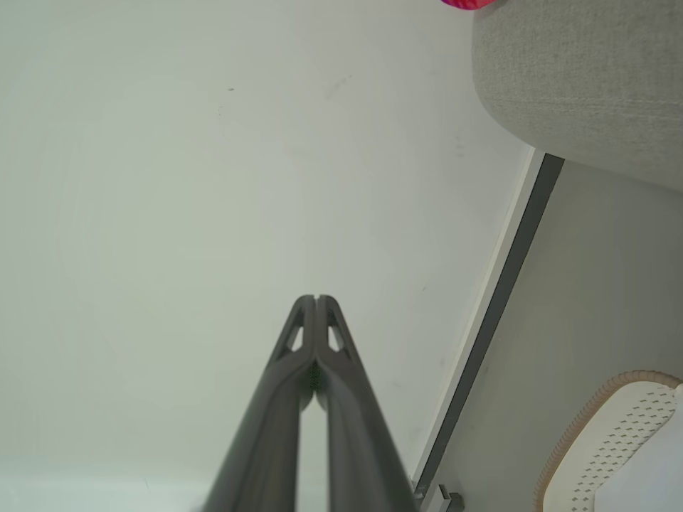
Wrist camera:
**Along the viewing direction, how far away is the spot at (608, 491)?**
0.427 m

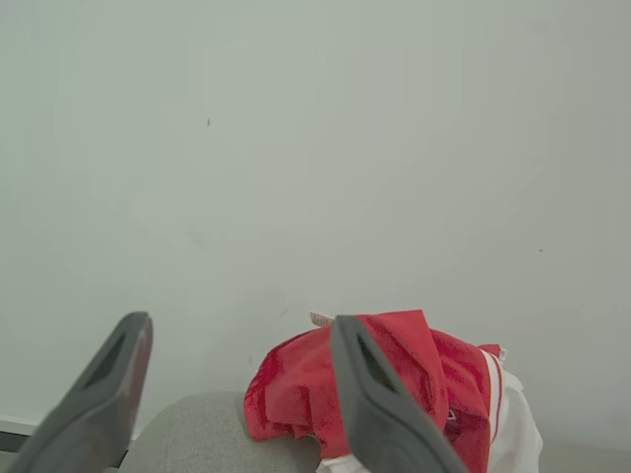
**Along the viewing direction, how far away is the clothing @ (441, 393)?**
0.309 m

